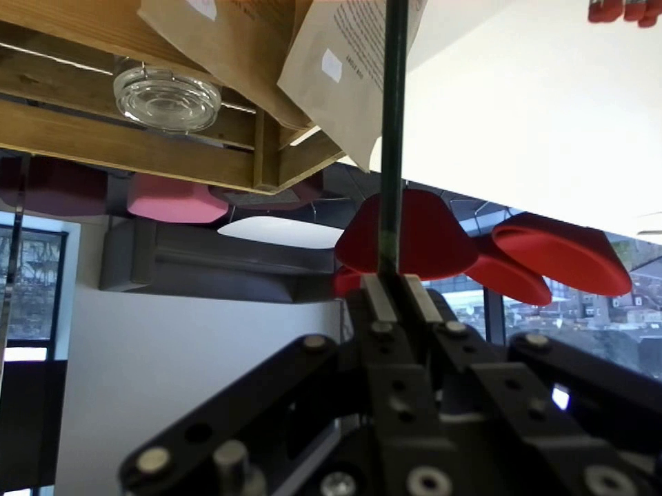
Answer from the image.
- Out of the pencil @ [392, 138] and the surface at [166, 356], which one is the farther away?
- the surface at [166, 356]
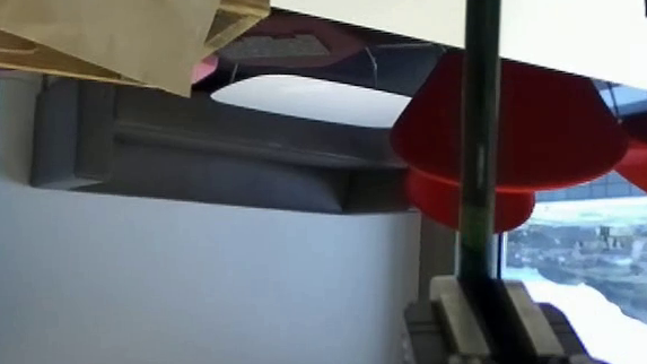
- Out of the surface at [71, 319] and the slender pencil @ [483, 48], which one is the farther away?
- the surface at [71, 319]
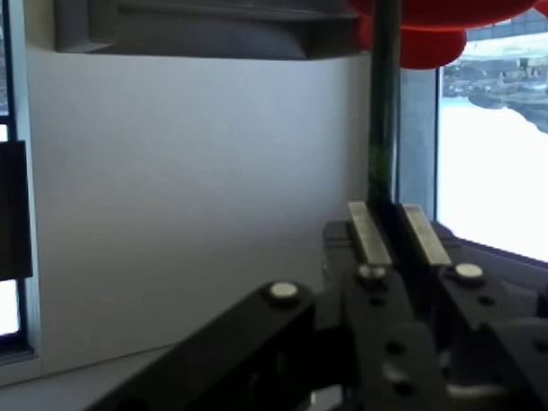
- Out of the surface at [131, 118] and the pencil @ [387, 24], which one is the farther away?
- the surface at [131, 118]
